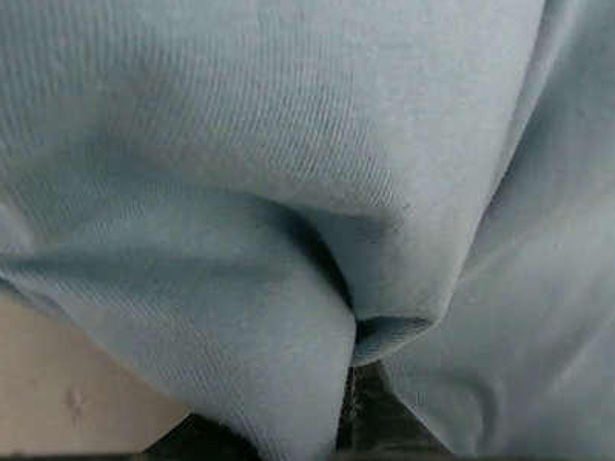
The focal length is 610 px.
> What distance is the cloth @ 324,110 from the camera at?
A: 9.0 cm B: 4.6 cm C: 17.4 cm D: 33.9 cm
A
> Now determine: the spot at pixel 20,361 or the spot at pixel 6,107, which is farther from the camera?
A: the spot at pixel 20,361 B: the spot at pixel 6,107
A
> Estimate the distance between the camera and the spot at pixel 255,168.
A: 18.0 cm B: 8.9 cm C: 36.2 cm
B
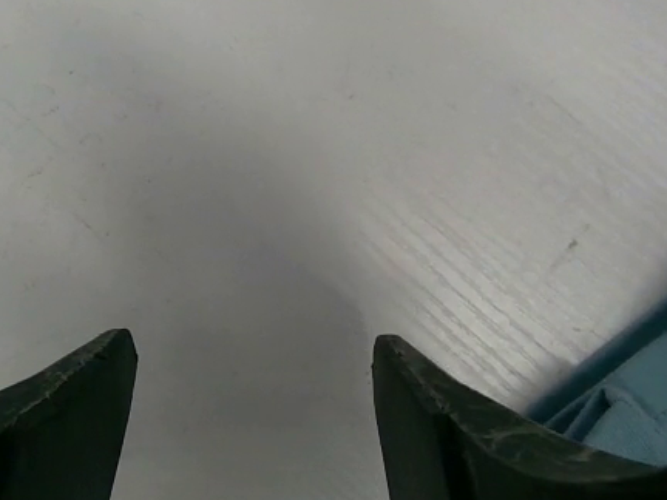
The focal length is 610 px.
> What distance is the spot at pixel 606,119 from the camera at?
A: 48.3 cm B: 16.5 cm C: 28.2 cm D: 9.6 cm
B
> Estimate the distance between the camera and the spot at pixel 45,136.
A: 16.2 cm B: 4.1 cm C: 8.1 cm D: 2.1 cm
A
